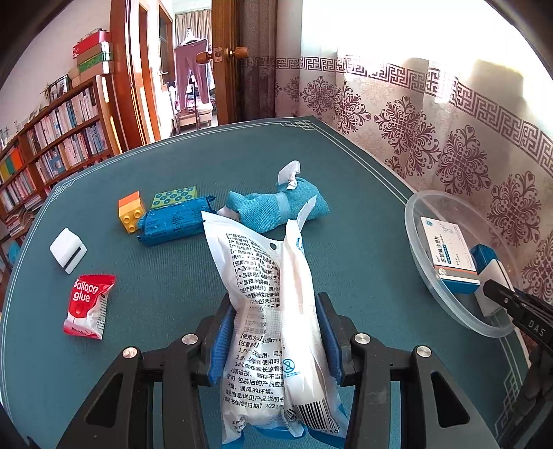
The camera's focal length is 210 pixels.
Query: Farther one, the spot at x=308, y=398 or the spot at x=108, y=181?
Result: The spot at x=108, y=181
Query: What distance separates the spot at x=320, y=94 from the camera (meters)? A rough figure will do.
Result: About 0.58 meters
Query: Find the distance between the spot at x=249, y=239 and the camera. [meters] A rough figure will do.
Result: About 0.11 meters
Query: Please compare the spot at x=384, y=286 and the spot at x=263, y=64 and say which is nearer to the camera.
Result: The spot at x=384, y=286
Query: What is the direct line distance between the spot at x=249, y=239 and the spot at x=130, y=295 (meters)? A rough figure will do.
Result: About 0.16 meters
